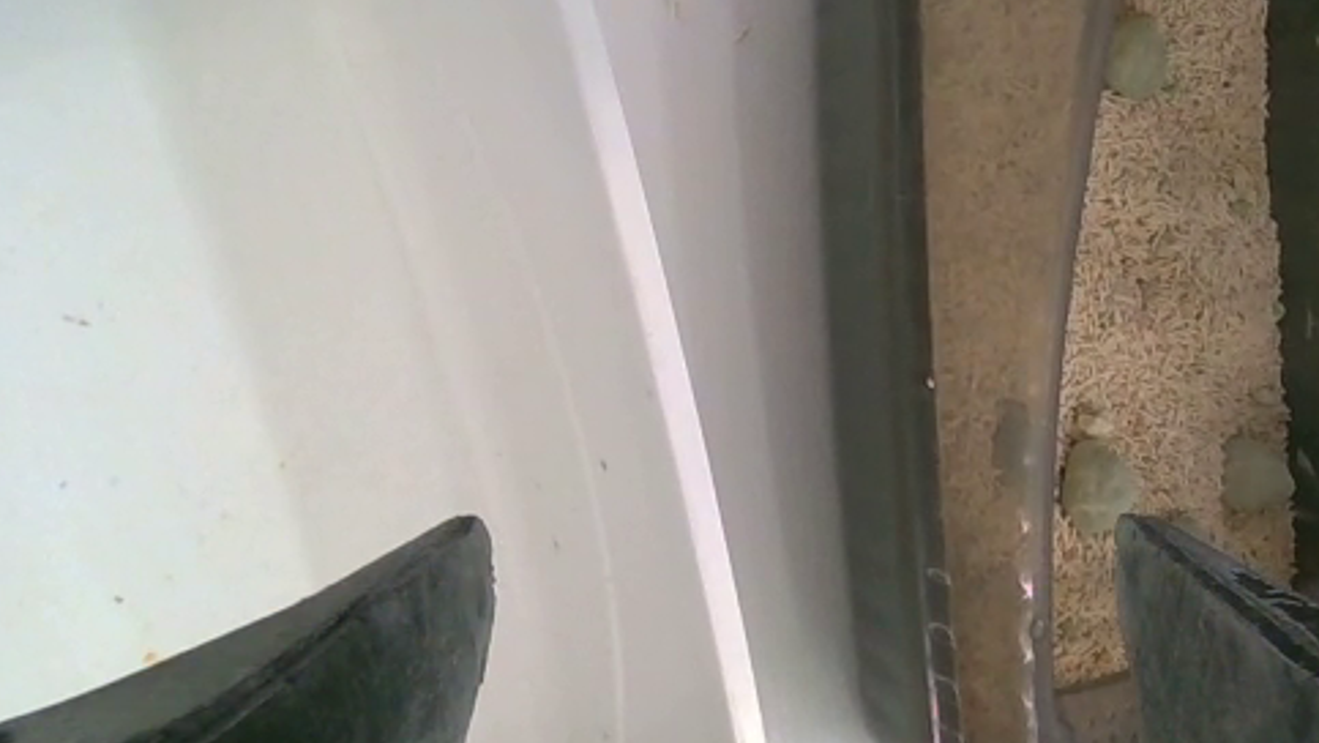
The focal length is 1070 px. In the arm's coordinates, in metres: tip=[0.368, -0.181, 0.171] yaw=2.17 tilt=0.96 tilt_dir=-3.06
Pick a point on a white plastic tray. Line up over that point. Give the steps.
White plastic tray: at (301, 274)
Where the gripper would land: (459, 444)
Error right in the image ≈ -0.036 m
Error up in the image ≈ 0.043 m
Image right, in the arm's axes = (cos(yaw), sin(yaw)) = (cos(2.17), sin(2.17)) = (-0.564, 0.826)
Image up, in the arm's axes = (-sin(yaw), cos(yaw)) = (-0.826, -0.564)
Move = error right × image right + error up × image up = -0.036 × (-0.564, 0.826) + 0.043 × (-0.826, -0.564) = (-0.015, -0.054) m
Goal = tip + move = (0.368, -0.181) + (-0.015, -0.054) = (0.353, -0.235) m
Distance to move = √((-0.015)² + (-0.054)²) = 0.056 m
Lined up before the move (within 0.02 m)? 0.056 ≥ 0.02, so no
